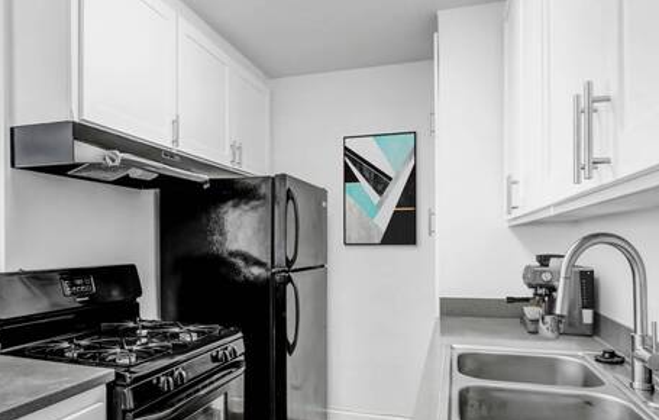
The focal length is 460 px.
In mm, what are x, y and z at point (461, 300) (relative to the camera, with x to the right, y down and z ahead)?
(667, 465, 2356)

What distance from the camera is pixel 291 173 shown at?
3.43m

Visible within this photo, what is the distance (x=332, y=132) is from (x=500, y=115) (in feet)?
4.26

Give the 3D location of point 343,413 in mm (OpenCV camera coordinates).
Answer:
(99, 1443, 3180)

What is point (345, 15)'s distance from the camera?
2.58 metres

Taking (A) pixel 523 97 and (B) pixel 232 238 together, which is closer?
(A) pixel 523 97

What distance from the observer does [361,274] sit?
326 cm

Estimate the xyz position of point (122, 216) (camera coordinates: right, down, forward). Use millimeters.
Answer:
(-1056, 35, 2299)

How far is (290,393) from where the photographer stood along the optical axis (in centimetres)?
245

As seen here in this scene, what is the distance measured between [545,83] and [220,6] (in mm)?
1750

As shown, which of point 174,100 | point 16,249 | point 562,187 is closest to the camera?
point 562,187

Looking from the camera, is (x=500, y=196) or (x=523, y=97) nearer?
(x=523, y=97)

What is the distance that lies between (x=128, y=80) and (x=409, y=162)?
6.31 ft

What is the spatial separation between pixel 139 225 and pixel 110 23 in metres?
1.03

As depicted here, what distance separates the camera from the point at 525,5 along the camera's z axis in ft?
5.60

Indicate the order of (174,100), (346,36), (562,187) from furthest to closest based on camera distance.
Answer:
(346,36) > (174,100) > (562,187)

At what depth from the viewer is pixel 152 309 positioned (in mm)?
2476

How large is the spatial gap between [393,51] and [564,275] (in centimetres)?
223

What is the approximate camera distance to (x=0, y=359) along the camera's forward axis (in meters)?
1.44

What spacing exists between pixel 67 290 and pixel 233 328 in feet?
2.42

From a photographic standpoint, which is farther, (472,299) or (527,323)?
(472,299)

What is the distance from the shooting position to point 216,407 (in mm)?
1839

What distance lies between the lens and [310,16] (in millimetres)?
2578
